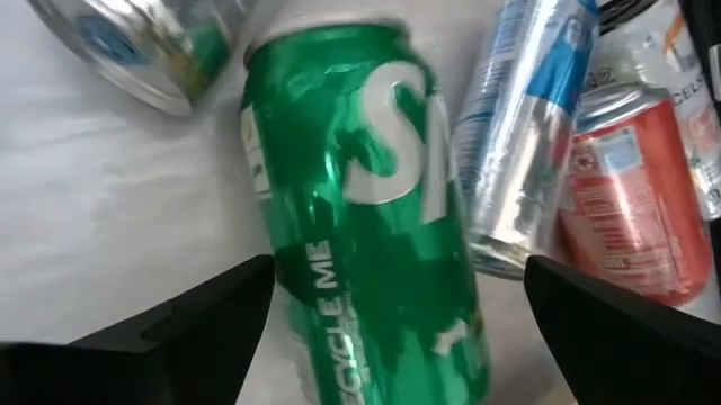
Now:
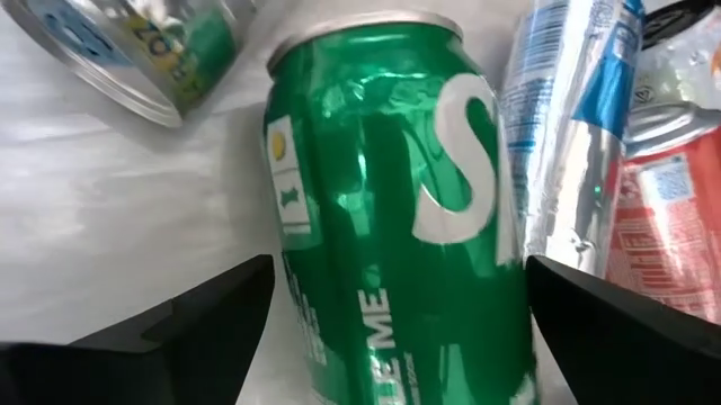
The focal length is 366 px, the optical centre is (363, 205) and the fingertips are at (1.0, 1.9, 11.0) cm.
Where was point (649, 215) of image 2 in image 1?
[605, 183]
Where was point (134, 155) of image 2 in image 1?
[151, 142]
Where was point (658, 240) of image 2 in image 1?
[614, 205]
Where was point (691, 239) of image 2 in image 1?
[642, 202]
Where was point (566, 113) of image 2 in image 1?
[521, 91]
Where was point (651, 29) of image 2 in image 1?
[610, 15]
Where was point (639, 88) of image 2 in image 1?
[601, 69]
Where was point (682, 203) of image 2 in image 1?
[632, 170]
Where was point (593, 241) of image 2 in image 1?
[540, 201]
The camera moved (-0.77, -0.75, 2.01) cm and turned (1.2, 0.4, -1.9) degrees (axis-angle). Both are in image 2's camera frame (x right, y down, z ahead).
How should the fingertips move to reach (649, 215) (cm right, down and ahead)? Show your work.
Match in image 1: (605, 183)
Lens distortion: small
With the camera's turn undone = (605, 183) rotated by (-1.2, -0.4, 1.9) degrees = (602, 199)
Disparity in x = 602 - 649 = -47 px
Pixels from centre = 602 - 363 = 239 px
Depth = (focal length · move right - pixels from centre · move ahead) / disparity = (366 · (-0.77) - 239 · 2.01) / (-47) = (-281.82 - 480.39) / (-47) = -762.21 / (-47) = 16.2 cm
Right of the camera = (x - centre x) · depth / focal length = (649 - 363) · 16.2 / 366 = 12.7 cm
Down from the camera = (y - centre y) · depth / focal length = (215 - 205) · 16.2 / 366 = 0.4 cm
Offset = (right, down, depth) - fingertips = (12.7, 0.4, 16.2) - (1.0, 1.9, 11.0) = (11.7, -1.5, 5.2) cm
If I closed now, would that point be between the fingertips? no
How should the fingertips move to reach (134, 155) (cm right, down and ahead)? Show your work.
Match in image 1: (151, 142)
Lens distortion: small
With the camera's turn undone = (151, 142) rotated by (-1.2, -0.4, 1.9) degrees = (150, 143)
Disparity in x = 150 - 134 = 16 px
Pixels from centre = 150 - 363 = -213 px
Depth = (focal length · move right - pixels from centre · move ahead) / disparity = (366 · (-0.77) - (-213) · 2.01) / 16 = (-281.82 - (-428.13)) / 16 = 146.31 / 16 = 9.1 cm
Right of the camera = (x - centre x) · depth / focal length = (134 - 363) · 9.1 / 366 = -5.7 cm
Down from the camera = (y - centre y) · depth / focal length = (155 - 205) · 9.1 / 366 = -1.2 cm
Offset = (right, down, depth) - fingertips = (-5.7, -1.2, 9.1) - (1.0, 1.9, 11.0) = (-6.7, -3.1, -1.9) cm
If I closed now, would that point be between the fingertips? no
